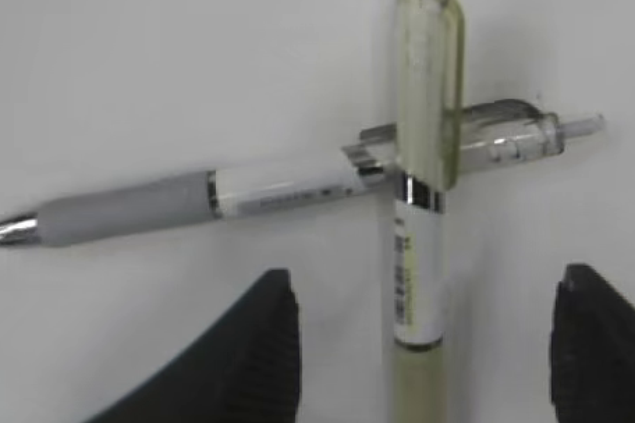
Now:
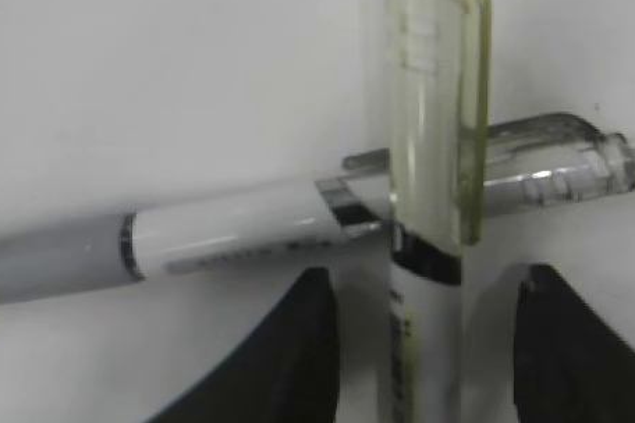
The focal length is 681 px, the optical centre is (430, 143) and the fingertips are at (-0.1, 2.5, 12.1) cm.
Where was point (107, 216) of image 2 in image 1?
[192, 176]
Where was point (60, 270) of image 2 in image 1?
[165, 209]
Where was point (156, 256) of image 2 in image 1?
[233, 198]
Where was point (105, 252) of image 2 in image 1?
[197, 196]
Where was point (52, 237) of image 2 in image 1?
[158, 186]
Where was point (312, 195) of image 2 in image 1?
[341, 156]
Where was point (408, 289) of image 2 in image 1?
[407, 215]
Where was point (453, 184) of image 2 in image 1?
[438, 146]
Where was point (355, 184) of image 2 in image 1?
[370, 148]
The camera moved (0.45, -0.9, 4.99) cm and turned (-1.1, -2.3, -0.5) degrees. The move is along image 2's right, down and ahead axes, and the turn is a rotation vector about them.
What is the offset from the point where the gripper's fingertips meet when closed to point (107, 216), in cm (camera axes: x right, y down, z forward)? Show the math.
Same point in image 1: (192, 176)
Lens distortion: small
With the camera's turn undone = (192, 176) rotated by (1.1, 2.3, 0.5) degrees = (222, 161)
Disparity in x = 222 − 107 = 115 px
Pixels from centre = 222 − 430 = -208 px
Depth = (focal length × move right − pixels from centre × move ahead) / disparity = (681 × 0.45 − (-208) × 4.99) / 115 = (306.45 − (-1037.92)) / 115 = 1344.37 / 115 = 11.7 cm
Right of the camera = (x − centre x) × depth / focal length = (107 − 430) × 11.7 / 681 = -5.5 cm
Down from the camera = (y − centre y) × depth / focal length = (216 − 143) × 11.7 / 681 = 1.3 cm
From the fingertips = (right, down, depth) − fingertips = (-5.5, 1.3, 11.7) − (-0.1, 2.5, 12.1) = (-5.4, -1.2, -0.4) cm
Is that point where the fingertips would close? no
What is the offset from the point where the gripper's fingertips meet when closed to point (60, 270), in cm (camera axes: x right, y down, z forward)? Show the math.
Same point in image 1: (165, 209)
Lens distortion: small
With the camera's turn undone = (165, 209) rotated by (1.1, 2.3, 0.5) degrees = (196, 193)
Disparity in x = 196 − 60 = 136 px
Pixels from centre = 196 − 430 = -234 px
Depth = (focal length × move right − pixels from centre × move ahead) / disparity = (681 × 0.45 − (-234) × 4.99) / 136 = (306.45 − (-1167.66)) / 136 = 1474.11 / 136 = 10.8 cm
Right of the camera = (x − centre x) × depth / focal length = (60 − 430) × 10.8 / 681 = -5.9 cm
Down from the camera = (y − centre y) × depth / focal length = (270 − 143) × 10.8 / 681 = 2.0 cm
From the fingertips = (right, down, depth) − fingertips = (-5.9, 2.0, 10.8) − (-0.1, 2.5, 12.1) = (-5.8, -0.5, -1.3) cm
Is that point where the fingertips would close? no
